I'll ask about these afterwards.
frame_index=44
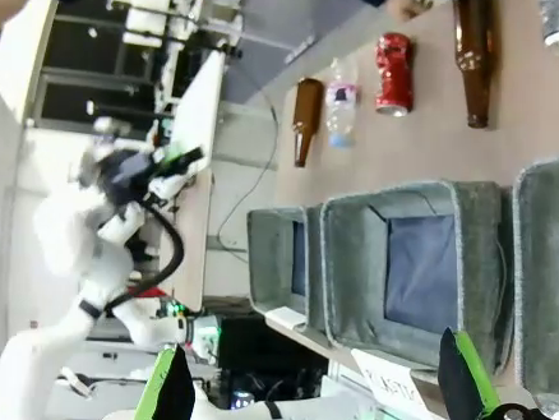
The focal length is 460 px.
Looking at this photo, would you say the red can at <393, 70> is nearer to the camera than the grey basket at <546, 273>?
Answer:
No
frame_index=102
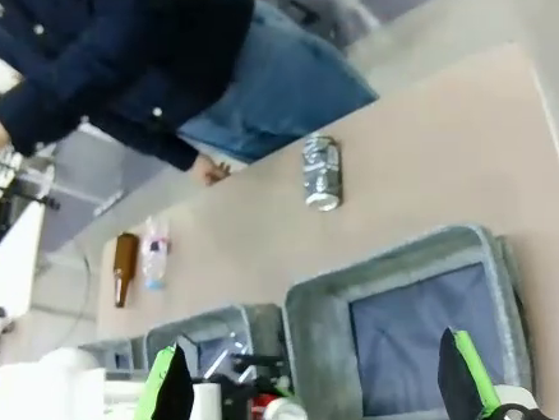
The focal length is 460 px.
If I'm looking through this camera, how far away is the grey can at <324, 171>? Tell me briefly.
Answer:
Depth: 717mm.
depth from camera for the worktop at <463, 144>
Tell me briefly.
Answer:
Roughly 596mm.
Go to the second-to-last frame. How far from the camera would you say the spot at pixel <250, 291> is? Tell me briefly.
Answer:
Maybe 1009mm.
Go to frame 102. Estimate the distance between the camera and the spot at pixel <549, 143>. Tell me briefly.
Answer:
Roughly 509mm.
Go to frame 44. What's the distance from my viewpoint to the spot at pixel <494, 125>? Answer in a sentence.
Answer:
I'd say 534mm.
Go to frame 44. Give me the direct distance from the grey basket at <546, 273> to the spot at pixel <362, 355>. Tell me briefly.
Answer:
Around 293mm, point to point.
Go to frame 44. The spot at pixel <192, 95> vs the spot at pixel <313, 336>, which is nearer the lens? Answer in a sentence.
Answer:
The nearer one is the spot at pixel <313, 336>.
